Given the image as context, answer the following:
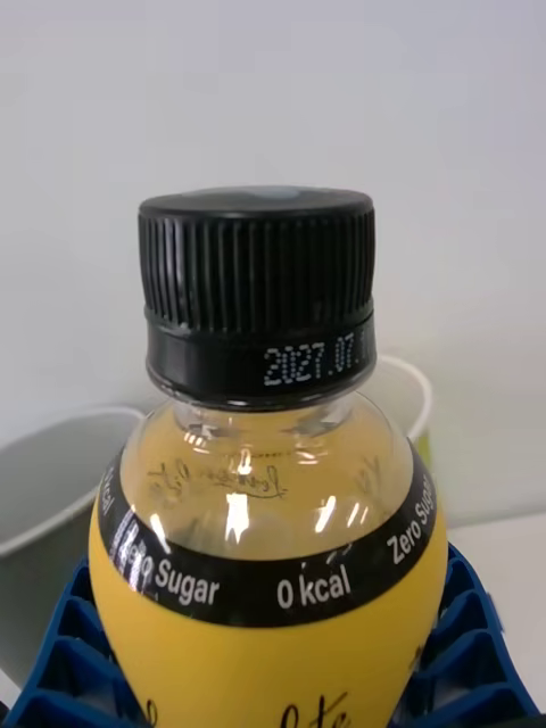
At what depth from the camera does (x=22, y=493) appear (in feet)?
1.317

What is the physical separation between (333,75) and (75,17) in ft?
0.606

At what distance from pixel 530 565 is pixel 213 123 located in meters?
0.469

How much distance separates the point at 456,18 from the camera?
30.1 cm

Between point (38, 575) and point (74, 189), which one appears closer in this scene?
point (38, 575)

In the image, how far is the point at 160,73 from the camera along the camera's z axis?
0.321 metres

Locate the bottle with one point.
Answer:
(273, 547)

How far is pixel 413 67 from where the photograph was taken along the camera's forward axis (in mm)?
313

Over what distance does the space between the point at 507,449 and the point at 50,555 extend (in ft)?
1.345

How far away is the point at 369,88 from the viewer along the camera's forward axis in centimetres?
32.0

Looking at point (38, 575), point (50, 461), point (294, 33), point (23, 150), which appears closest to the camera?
point (38, 575)

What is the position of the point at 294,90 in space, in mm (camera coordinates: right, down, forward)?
(16, -201, 323)

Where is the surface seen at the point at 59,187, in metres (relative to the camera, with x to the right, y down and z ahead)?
(-0.169, -0.142, 0.354)

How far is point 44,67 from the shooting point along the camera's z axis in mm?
321

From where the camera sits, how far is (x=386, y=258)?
36.9 cm

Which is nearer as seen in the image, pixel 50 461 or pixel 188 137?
pixel 188 137

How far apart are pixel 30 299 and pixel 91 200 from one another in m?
0.108

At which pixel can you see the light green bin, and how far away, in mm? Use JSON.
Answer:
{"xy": [414, 394], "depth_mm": 330}

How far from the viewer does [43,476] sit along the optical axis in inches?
16.11

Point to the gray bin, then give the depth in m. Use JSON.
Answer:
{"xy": [57, 479], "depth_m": 0.412}
